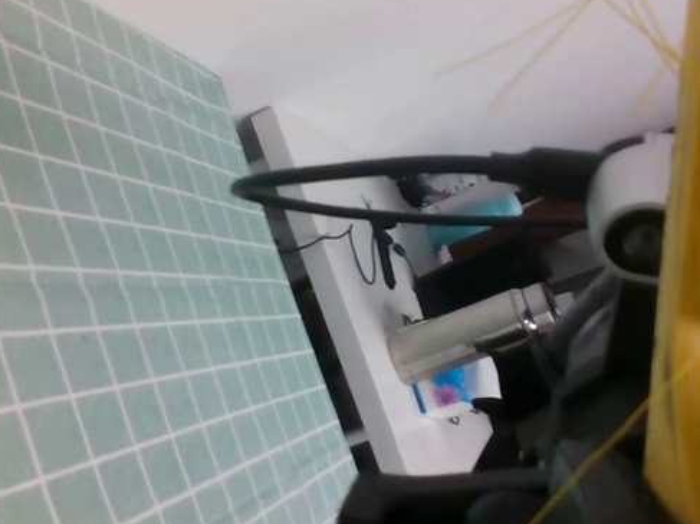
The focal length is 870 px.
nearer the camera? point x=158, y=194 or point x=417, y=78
The closer one is point x=158, y=194.
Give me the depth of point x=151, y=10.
The depth is 0.780 meters.
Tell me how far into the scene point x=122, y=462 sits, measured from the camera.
0.530 meters.
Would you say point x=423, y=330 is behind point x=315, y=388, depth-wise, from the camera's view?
Yes
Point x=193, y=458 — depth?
Depth: 0.603 meters.
